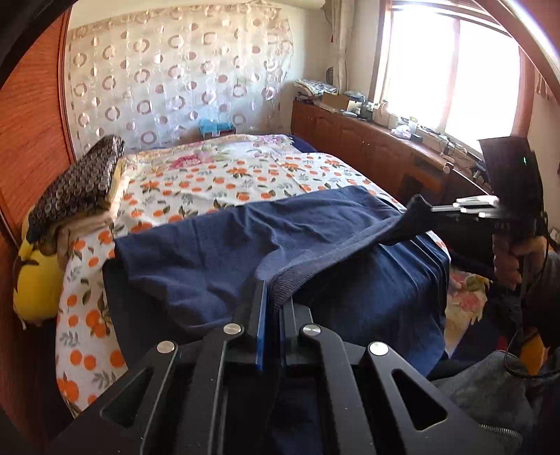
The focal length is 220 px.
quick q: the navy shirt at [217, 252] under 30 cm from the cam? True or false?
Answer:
true
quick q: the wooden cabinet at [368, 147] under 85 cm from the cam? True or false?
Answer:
false
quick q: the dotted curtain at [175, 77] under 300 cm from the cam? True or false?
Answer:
true
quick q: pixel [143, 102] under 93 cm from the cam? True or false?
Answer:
false
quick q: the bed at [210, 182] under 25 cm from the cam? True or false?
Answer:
false
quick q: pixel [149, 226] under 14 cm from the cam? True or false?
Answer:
false
